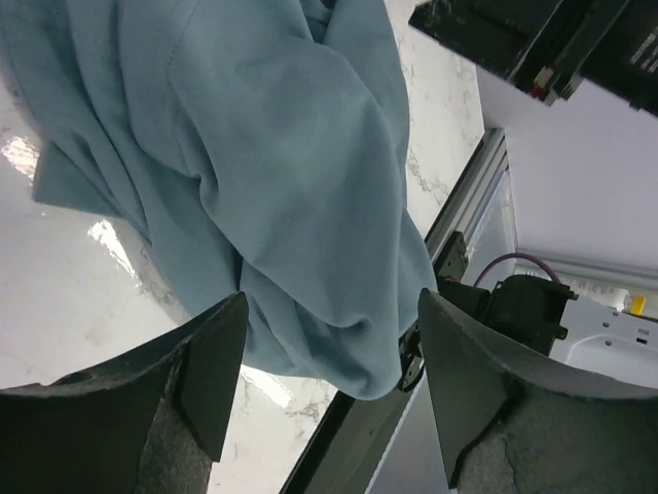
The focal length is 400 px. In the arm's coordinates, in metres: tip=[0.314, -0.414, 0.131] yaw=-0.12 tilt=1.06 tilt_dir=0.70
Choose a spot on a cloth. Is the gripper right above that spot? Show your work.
Cloth: pixel (239, 128)
Where the gripper would land: (193, 263)
Error right in the picture ≈ 0.003 m
Error up in the picture ≈ 0.065 m
Picture right, in the arm's axes = (cos(yaw), sin(yaw)) = (cos(-0.12), sin(-0.12)) = (0.993, -0.120)
Picture up, in the arm's axes = (-sin(yaw), cos(yaw)) = (0.120, 0.993)
Move = error right × picture right + error up × picture up = 0.003 × (0.993, -0.120) + 0.065 × (0.120, 0.993) = (0.011, 0.064) m
Goal = tip + move = (0.314, -0.414) + (0.011, 0.064) = (0.325, -0.350) m
Distance to move = √(0.011² + 0.064²) = 0.065 m
Lined up (within 0.02 m)? 0.065 ≥ 0.02, so no
